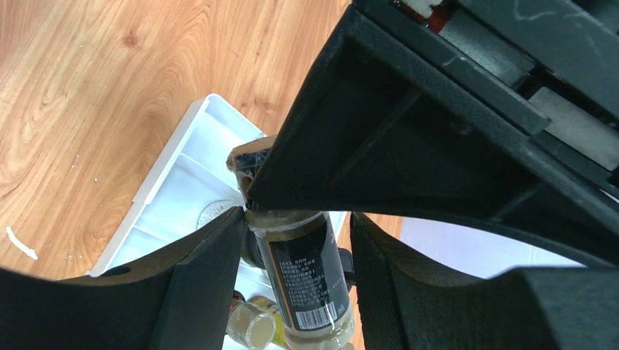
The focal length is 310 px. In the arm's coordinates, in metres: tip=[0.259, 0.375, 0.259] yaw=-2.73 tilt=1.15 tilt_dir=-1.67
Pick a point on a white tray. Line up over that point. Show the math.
White tray: at (190, 180)
Where the gripper would land: (294, 214)
Error right in the picture ~ 0.063 m, after correcting for the viewing angle (in raw pixels, the point is left of the landing spot)
Error up in the picture ~ 0.023 m
Picture right, in the arm's axes = (cos(yaw), sin(yaw)) = (cos(-2.73), sin(-2.73)) = (-0.916, -0.400)
Picture up, in the arm's axes = (-sin(yaw), cos(yaw)) = (0.400, -0.916)
Move = error right * picture right + error up * picture up = 0.063 * (-0.916, -0.400) + 0.023 * (0.400, -0.916) = (-0.049, -0.046) m
Target = tip + move = (0.259, 0.375) + (-0.049, -0.046) = (0.210, 0.329) m
Length of the move = sqrt((-0.049)**2 + (-0.046)**2) = 0.067 m
Lined up to begin with (within 0.02 m)? 0.067 >= 0.02, so no
